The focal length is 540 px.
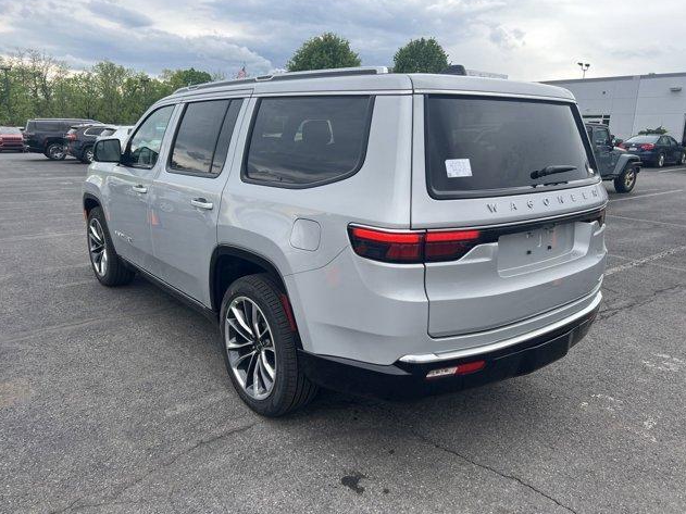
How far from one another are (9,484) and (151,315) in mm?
2261

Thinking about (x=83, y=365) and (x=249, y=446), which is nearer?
(x=249, y=446)

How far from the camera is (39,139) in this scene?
23.8 m

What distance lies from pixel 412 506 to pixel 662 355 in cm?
273

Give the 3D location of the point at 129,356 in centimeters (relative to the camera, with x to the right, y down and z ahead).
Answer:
(-154, 72, 393)

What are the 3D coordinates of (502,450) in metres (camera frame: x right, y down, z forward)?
(0.85, 1.02, 2.87)

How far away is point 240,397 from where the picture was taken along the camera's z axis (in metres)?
3.28

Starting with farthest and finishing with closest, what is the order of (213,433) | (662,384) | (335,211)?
(662,384)
(213,433)
(335,211)

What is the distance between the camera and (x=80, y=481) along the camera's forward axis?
257 centimetres

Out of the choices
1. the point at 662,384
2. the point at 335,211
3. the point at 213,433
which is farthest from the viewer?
the point at 662,384

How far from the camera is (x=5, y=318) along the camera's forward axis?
4.65 meters

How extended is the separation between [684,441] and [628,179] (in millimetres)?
13445

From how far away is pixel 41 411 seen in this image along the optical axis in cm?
318

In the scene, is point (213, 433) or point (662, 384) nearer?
point (213, 433)

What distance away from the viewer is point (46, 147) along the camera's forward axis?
78.2 feet

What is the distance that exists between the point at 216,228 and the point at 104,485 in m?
1.47

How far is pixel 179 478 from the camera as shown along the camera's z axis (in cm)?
260

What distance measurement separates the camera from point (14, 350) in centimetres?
402

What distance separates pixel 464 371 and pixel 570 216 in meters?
1.03

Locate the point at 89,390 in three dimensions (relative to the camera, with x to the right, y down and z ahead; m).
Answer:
(-1.60, 0.85, 3.43)

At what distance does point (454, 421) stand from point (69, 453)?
209 cm

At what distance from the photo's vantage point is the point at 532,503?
2.47m
